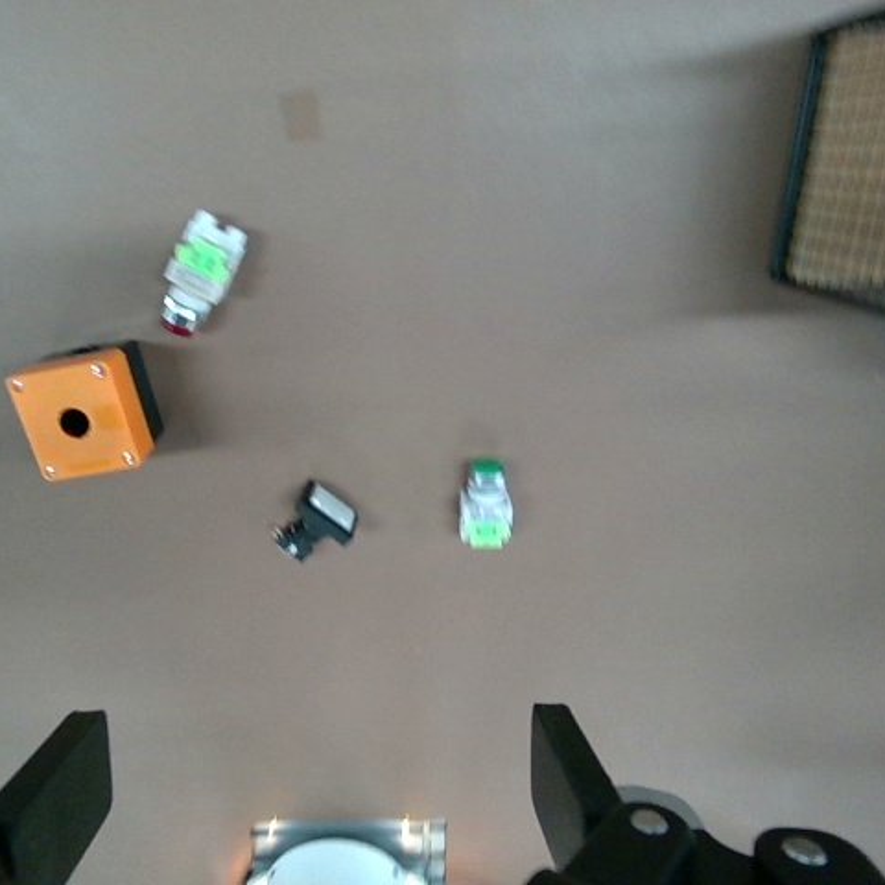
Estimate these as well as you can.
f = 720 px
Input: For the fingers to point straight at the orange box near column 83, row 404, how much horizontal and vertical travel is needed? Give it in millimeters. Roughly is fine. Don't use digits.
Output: One hundred eighty-four millimetres to the left; sixty-five millimetres up
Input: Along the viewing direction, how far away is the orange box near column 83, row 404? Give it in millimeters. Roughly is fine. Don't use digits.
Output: Four hundred eighty-one millimetres
